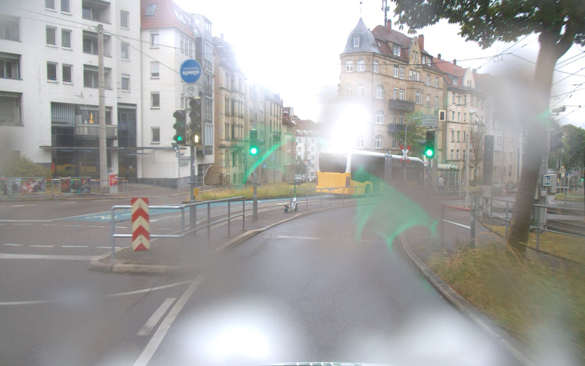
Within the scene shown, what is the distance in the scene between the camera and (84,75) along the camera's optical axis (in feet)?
139

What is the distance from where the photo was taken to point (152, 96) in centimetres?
4787

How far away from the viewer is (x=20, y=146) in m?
38.4

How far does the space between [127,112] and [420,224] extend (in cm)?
3711

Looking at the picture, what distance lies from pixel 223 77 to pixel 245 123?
15585mm

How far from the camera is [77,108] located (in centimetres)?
4291

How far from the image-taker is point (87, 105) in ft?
140

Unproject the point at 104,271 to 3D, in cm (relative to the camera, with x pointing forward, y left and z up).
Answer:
(759, 297, -135)

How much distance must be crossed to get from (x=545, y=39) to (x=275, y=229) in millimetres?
9600

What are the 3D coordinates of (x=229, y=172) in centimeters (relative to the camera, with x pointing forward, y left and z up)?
(6742, 923, 96)

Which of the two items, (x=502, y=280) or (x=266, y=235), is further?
(x=266, y=235)

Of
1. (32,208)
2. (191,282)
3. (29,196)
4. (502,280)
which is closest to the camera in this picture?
(502,280)

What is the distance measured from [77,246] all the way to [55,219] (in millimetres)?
7628

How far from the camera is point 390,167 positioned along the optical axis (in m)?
39.6

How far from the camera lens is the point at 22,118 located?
39779mm

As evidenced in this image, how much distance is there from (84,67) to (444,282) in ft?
138

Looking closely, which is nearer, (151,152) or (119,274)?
(119,274)

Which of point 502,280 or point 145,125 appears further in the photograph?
point 145,125

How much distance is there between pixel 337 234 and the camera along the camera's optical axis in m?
13.4

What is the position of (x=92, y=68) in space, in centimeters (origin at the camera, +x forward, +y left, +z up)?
(4274, 1783, 926)

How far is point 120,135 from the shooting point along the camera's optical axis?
46316mm

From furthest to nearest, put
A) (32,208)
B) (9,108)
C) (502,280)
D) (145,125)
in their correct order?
(145,125) > (9,108) > (32,208) > (502,280)

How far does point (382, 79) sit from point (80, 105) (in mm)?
41605
